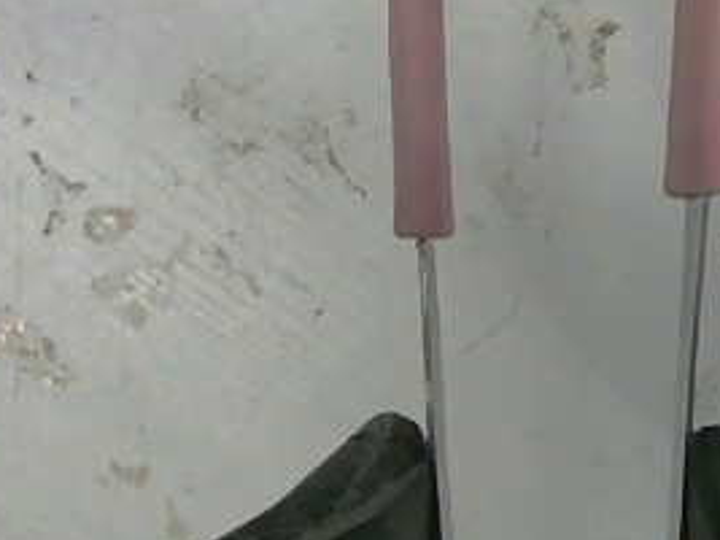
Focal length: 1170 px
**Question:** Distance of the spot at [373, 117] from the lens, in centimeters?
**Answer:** Somewhere near 25.0 cm.

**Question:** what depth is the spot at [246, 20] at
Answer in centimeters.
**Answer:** Roughly 24.7 cm.

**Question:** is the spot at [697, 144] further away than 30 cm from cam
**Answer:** no

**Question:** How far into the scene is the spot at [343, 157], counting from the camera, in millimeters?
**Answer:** Estimated at 252 mm.

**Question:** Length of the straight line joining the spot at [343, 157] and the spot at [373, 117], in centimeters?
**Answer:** It's about 1.1 cm.

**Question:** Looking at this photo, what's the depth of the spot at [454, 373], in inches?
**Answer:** Estimated at 10.3 in.

